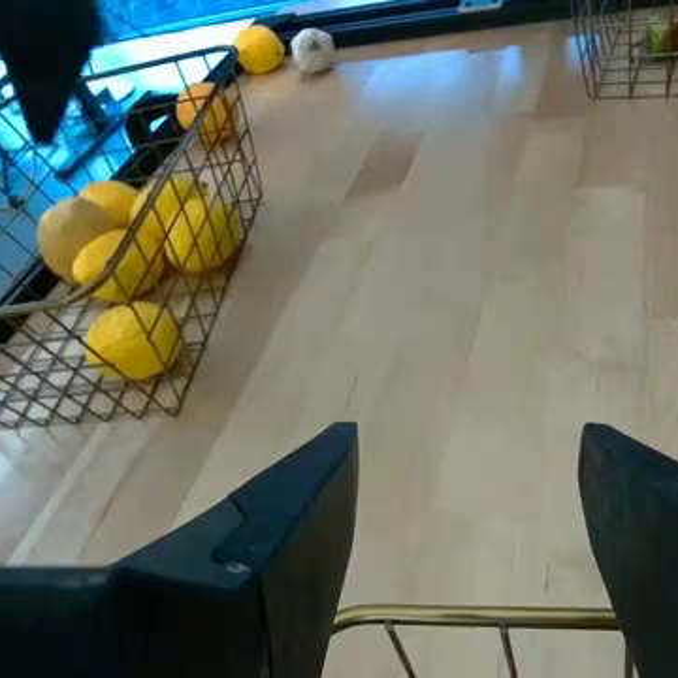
Please report the left/right offset of the yellow lemon @ (x=132, y=338) from the gripper. Measure in centimeters. -> left by 18.0 centimetres
How far does the hand need to go straight ahead to be even with the yellow lemon @ (x=132, y=338), in centimeters? -> 27.2 centimetres
